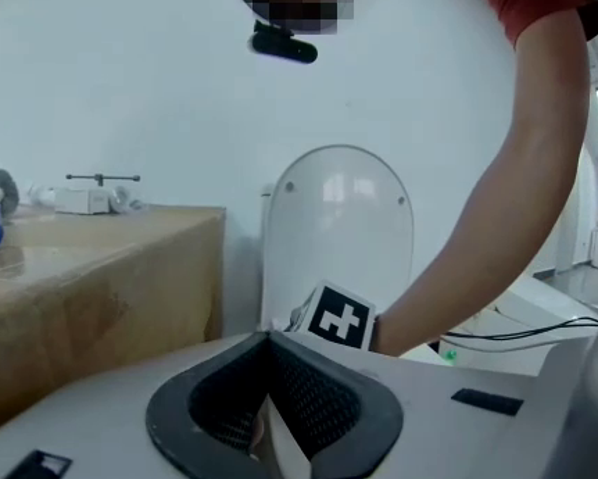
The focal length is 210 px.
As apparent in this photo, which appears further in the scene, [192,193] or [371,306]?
[192,193]

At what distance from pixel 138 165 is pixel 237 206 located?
13.69 inches

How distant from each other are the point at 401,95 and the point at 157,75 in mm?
888

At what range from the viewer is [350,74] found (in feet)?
2.073

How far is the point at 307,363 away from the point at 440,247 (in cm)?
100.6

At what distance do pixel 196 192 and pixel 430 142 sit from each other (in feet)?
3.005

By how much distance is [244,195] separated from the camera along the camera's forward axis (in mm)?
615

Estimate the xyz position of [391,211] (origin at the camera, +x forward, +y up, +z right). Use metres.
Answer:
(0.484, 0.064, 0.220)

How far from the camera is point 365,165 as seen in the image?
1.507 ft

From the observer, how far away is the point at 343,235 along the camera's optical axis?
0.462 m

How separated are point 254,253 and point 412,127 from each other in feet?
2.522

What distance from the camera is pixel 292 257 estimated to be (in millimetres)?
434

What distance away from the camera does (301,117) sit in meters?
0.617

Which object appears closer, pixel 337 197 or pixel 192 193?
pixel 337 197

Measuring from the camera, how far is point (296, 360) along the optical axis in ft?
0.280

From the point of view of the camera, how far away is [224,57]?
513 mm

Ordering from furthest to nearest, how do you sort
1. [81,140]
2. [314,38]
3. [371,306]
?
[314,38] > [81,140] > [371,306]

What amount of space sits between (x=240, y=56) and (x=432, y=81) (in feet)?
2.660

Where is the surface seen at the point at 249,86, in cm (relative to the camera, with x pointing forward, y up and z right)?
(55.5, 48.4, -14.2)

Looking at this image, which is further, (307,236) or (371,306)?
(307,236)

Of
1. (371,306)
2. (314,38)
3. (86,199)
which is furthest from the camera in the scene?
(314,38)

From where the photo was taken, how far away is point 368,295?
0.494m

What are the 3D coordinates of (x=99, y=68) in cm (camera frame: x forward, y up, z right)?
(38.9, 60.4, -66.7)
